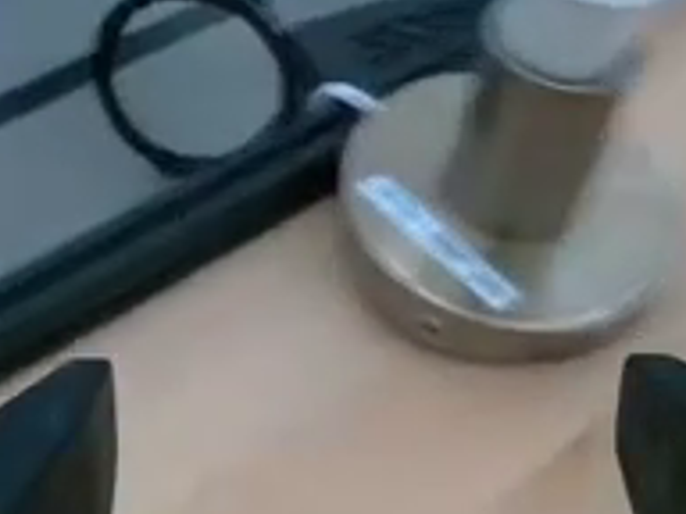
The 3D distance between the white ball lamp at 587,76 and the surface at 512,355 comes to 8.3 centimetres.
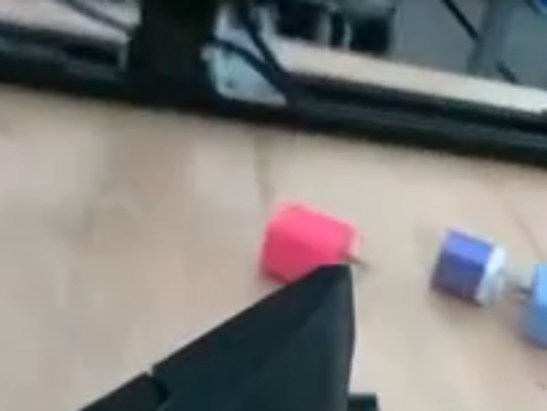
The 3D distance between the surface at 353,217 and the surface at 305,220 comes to 8.4 centimetres.
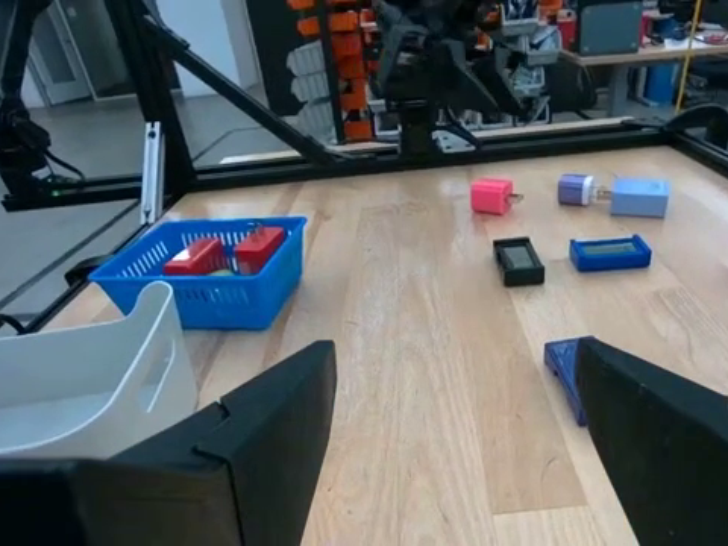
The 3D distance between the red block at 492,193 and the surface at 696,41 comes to 217.2 centimetres.
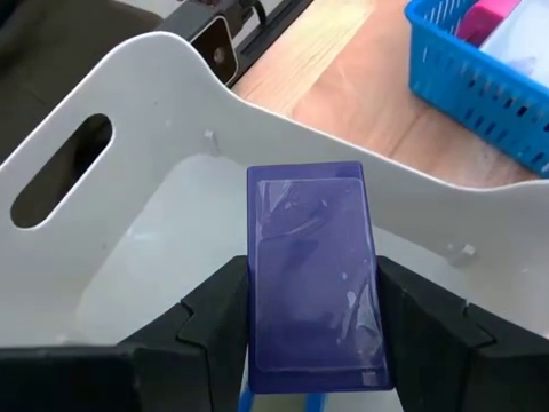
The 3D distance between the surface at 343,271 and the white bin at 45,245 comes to 13.2 centimetres.
